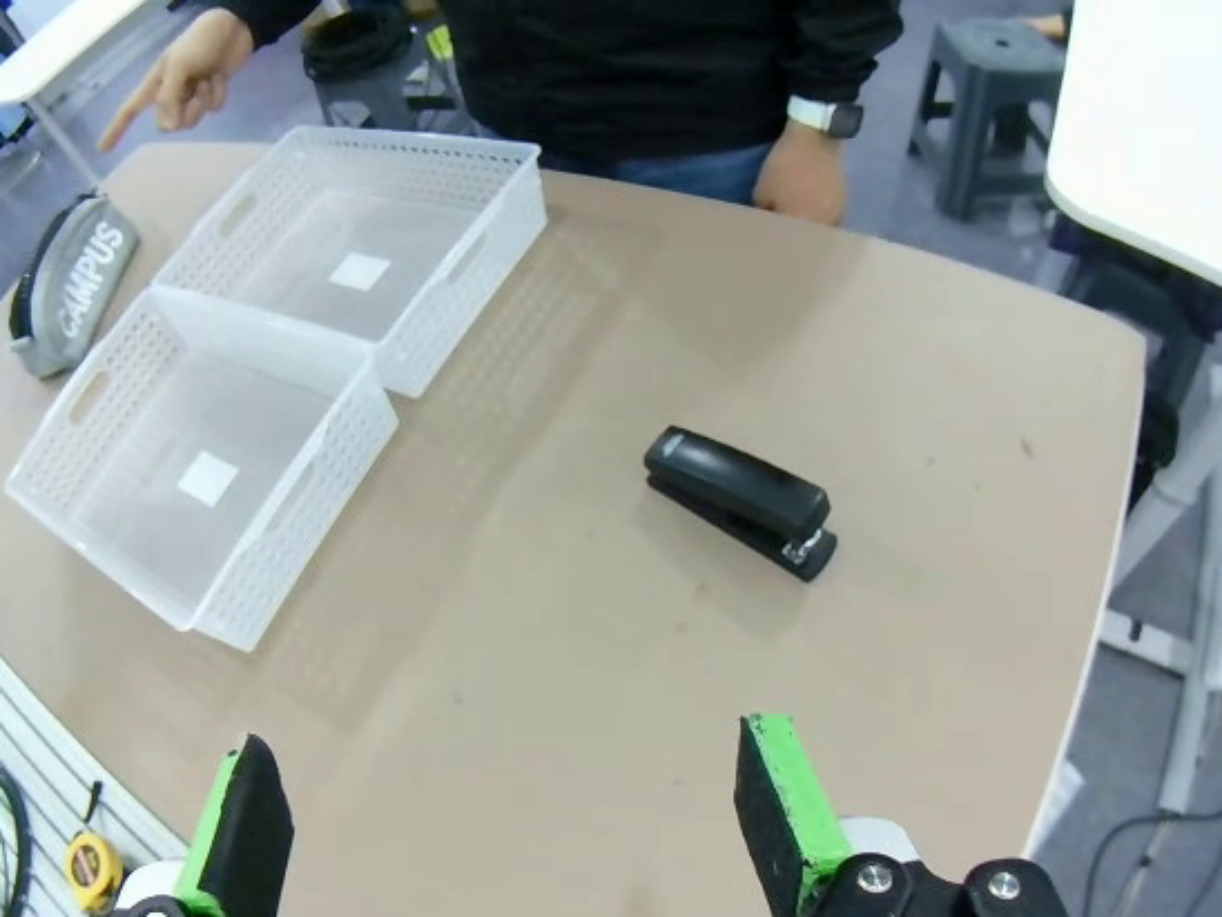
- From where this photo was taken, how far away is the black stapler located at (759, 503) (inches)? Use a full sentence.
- From the viewpoint of this photo, the black stapler located at (759, 503) is 16.5 in away.
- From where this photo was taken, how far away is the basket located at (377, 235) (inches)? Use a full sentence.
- From the viewpoint of this photo, the basket located at (377, 235) is 25.8 in away.
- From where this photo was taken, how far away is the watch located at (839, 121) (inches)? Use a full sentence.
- From the viewpoint of this photo, the watch located at (839, 121) is 22.1 in away.
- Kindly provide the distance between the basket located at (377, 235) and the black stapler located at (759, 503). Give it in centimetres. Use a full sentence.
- Between the basket located at (377, 235) and the black stapler located at (759, 503), the distance is 44.0 cm.
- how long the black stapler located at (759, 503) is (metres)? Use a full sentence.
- Tip to tip, the black stapler located at (759, 503) measures about 0.118 m.
